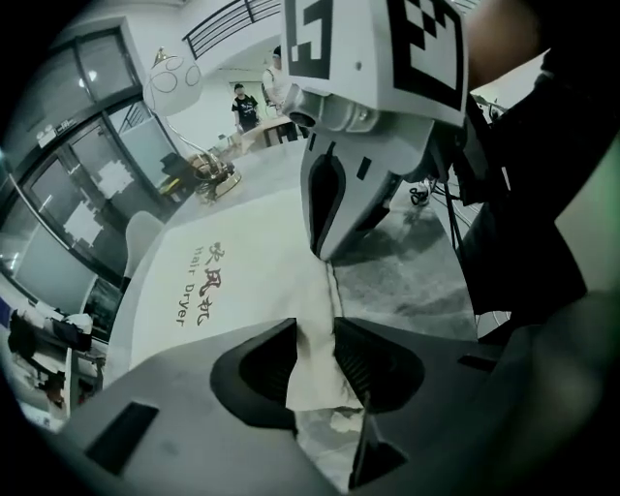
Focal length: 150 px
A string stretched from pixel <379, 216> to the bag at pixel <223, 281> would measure 17.0 centimeters.
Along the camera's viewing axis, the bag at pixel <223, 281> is 14.6 centimeters out.
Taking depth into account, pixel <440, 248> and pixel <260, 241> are 20.5 centimeters apart.
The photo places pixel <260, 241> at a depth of 17.2 centimeters.
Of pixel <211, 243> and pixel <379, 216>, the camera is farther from pixel <211, 243>.
